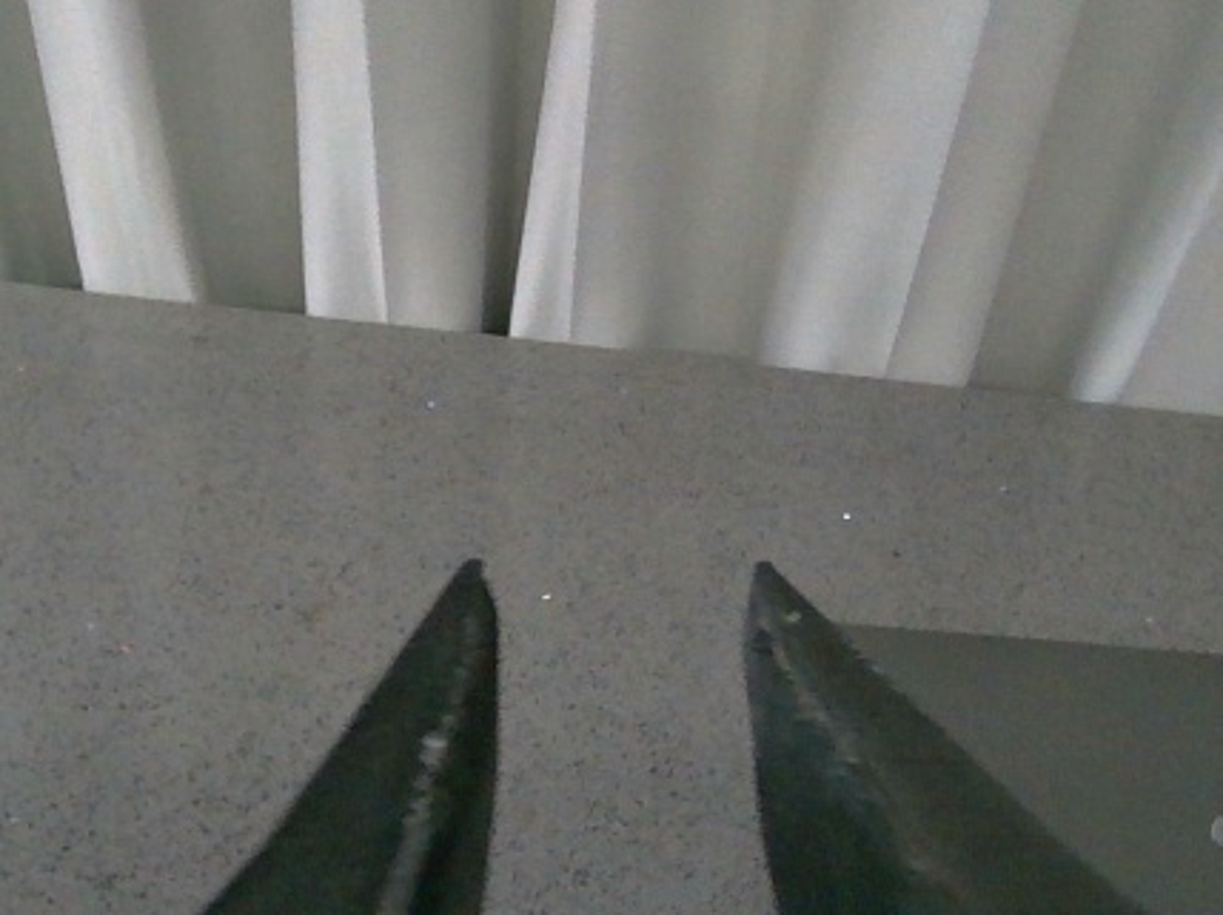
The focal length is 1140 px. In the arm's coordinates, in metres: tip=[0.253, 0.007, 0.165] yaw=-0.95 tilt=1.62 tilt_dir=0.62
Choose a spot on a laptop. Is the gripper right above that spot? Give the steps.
Laptop: at (1184, 776)
Spot straight below the gripper: below the picture
Offset right in the picture ~ 0.264 m
Offset up in the picture ~ 0.233 m
Picture right, in the arm's axes = (cos(yaw), sin(yaw)) = (cos(-0.95), sin(-0.95)) = (0.582, -0.813)
Picture up, in the arm's axes = (-sin(yaw), cos(yaw)) = (0.813, 0.582)
Move = offset right * picture right + offset up * picture up = 0.264 * (0.582, -0.813) + 0.233 * (0.813, 0.582) = (0.343, -0.079) m
New position = tip + move = (0.253, 0.007) + (0.343, -0.079) = (0.596, -0.072) m
Distance to move = sqrt(0.343**2 + (-0.079)**2) = 0.352 m
Lined up (within 0.02 m)? 0.352 >= 0.02, so no
